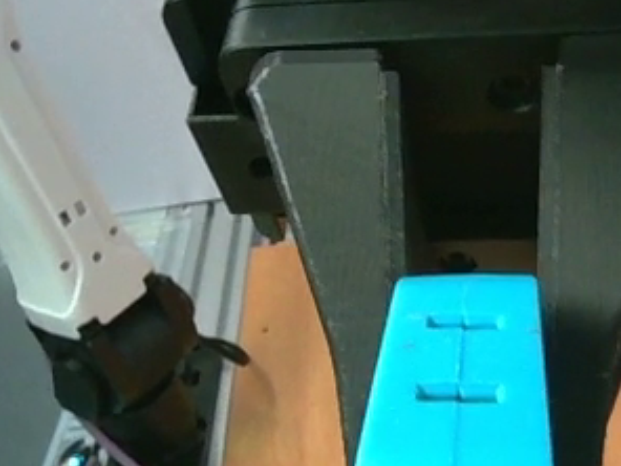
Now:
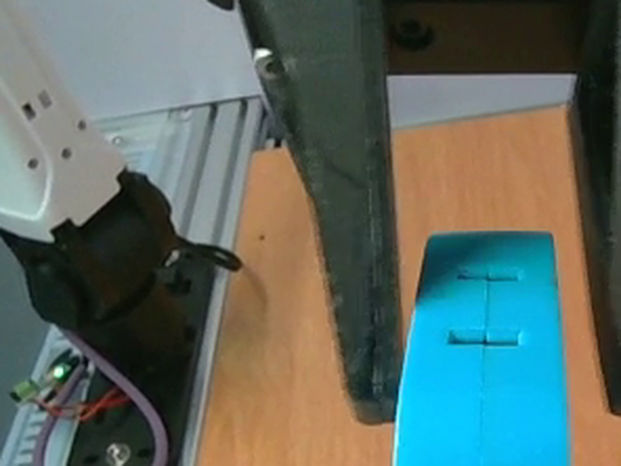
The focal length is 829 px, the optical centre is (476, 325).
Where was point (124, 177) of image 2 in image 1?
[150, 279]
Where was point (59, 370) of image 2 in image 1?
[73, 461]
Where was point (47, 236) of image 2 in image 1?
[74, 333]
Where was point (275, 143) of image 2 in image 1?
[271, 241]
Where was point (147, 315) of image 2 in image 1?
[166, 407]
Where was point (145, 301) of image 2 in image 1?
[165, 393]
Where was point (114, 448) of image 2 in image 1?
out of view
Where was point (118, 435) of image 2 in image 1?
out of view
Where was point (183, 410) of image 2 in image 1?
out of view
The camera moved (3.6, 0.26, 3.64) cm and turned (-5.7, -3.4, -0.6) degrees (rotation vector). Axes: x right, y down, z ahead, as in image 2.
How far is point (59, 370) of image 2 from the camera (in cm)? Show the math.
Same point in image 1: (73, 461)
Lens distortion: small
Corrected for the turn = (73, 461) rotated by (5.7, 3.4, 0.6) degrees = (135, 371)
Disparity in x = 135 - 59 = 76 px
Pixels from centre = 135 - 476 = -341 px
Depth = (focal length * move right - pixels from centre * move ahead) / disparity = (829 * 3.6 - (-341) * 3.64) / 76 = (2984.4 - (-1241.24)) / 76 = 4225.64 / 76 = 55.6 cm
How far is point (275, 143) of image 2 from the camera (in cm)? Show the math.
Same point in image 1: (271, 241)
Lens distortion: small
Corrected for the turn = (271, 241) rotated by (5.7, 3.4, 0.6) degrees = (321, 156)
Disparity in x = 321 - 275 = 46 px
Pixels from centre = 321 - 476 = -155 px
Depth = (focal length * move right - pixels from centre * move ahead) / disparity = (829 * 3.6 - (-155) * 3.64) / 46 = (2984.4 - (-564.2)) / 46 = 3548.6 / 46 = 77.1 cm
